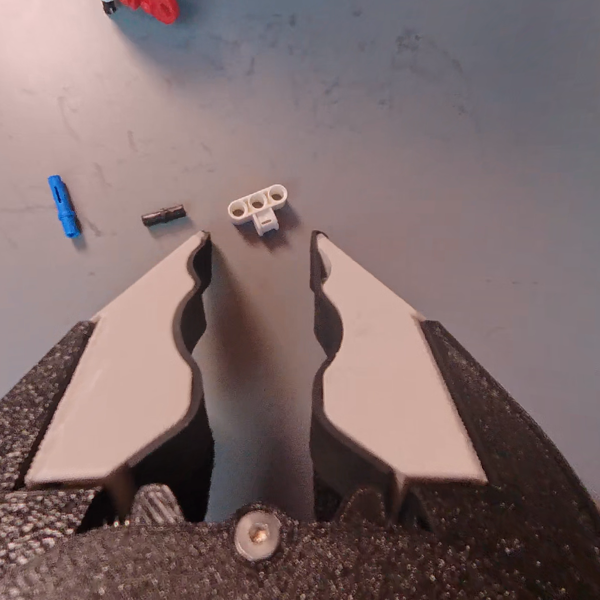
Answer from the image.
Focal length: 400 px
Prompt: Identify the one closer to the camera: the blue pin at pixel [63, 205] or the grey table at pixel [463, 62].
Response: The blue pin.

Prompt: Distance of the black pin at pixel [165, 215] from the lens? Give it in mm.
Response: About 145 millimeters.

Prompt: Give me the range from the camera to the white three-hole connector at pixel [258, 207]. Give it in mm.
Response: About 153 millimeters.

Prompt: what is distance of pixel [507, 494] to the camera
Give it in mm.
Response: About 65 millimeters.

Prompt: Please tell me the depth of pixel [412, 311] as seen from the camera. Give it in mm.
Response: About 101 millimeters.

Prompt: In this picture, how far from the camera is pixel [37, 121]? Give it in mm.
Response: About 146 millimeters.

